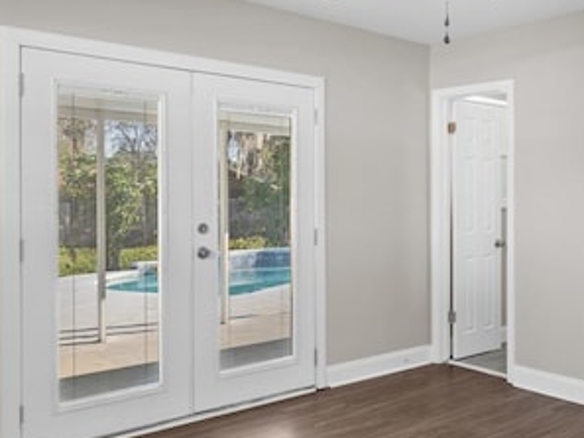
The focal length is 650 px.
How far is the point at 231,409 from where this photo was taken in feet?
13.6

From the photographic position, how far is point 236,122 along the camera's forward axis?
13.7ft

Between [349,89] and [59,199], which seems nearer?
[59,199]

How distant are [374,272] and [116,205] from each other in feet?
6.63

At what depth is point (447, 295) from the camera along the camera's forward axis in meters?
5.20

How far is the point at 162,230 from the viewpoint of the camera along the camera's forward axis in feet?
12.7

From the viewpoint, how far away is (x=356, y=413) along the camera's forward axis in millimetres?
4043

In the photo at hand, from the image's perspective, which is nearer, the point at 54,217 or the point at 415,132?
the point at 54,217

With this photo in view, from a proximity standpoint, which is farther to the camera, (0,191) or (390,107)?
(390,107)

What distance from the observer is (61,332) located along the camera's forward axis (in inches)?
142

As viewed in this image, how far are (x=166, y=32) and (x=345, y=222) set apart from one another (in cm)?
178

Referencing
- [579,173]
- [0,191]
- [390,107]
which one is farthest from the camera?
[390,107]

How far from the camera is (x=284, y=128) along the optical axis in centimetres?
441

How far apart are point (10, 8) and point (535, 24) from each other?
128 inches

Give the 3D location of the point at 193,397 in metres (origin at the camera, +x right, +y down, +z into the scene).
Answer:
(-0.57, 1.07, 4.02)

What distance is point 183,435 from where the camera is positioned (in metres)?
3.77

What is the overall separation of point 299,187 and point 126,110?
126cm

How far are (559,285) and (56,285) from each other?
3.12 m

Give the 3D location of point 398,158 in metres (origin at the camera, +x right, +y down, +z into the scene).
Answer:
(0.84, -0.48, 5.02)

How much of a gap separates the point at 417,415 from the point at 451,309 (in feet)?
4.75

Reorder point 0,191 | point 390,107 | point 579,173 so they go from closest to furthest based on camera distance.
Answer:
1. point 0,191
2. point 579,173
3. point 390,107

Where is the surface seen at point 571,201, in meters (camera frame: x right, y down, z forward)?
(1.87, -0.12, 4.19)

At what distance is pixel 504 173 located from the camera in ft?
18.2
